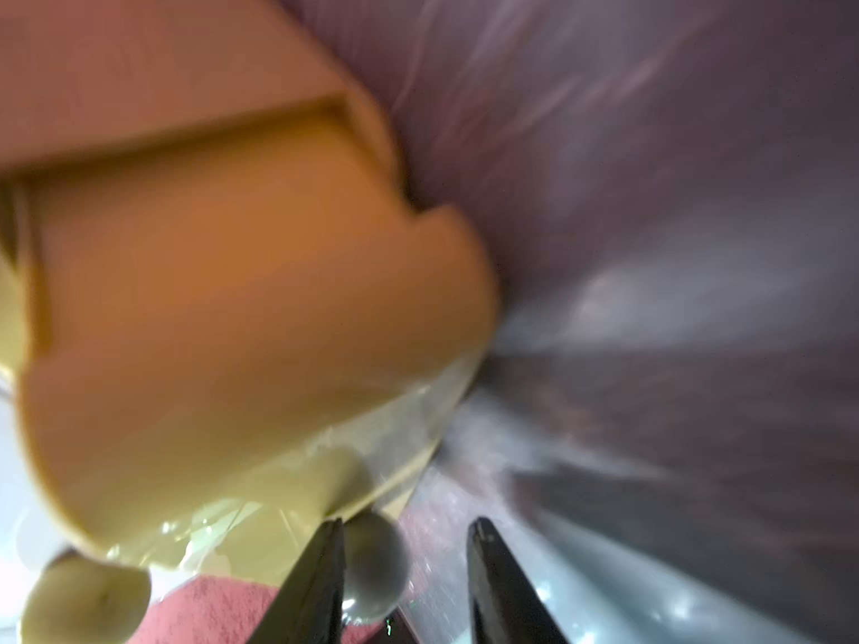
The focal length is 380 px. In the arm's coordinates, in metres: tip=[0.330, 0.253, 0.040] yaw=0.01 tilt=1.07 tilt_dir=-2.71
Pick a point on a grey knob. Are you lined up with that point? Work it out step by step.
Grey knob: at (374, 566)
Going straight down, the gripper lands at: (401, 542)
Gap right in the image: about -0.001 m
Gap up in the image: about -0.005 m
Image right, in the arm's axes = (cos(yaw), sin(yaw)) = (cos(0.01), sin(0.01)) = (1.000, 0.010)
Image up, in the arm's axes = (-sin(yaw), cos(yaw)) = (-0.010, 1.000)
Move = gap right * image right + gap up * image up = -0.001 * (1.000, 0.010) + (-0.005) * (-0.010, 1.000) = (-0.001, -0.005) m
Target = tip + move = (0.330, 0.253) + (-0.001, -0.005) = (0.329, 0.248) m
Length of the move = sqrt((-0.001)^2 + (-0.005)^2) = 0.005 m
Lined up (within 0.02 m)? 0.005 < 0.02, so yes
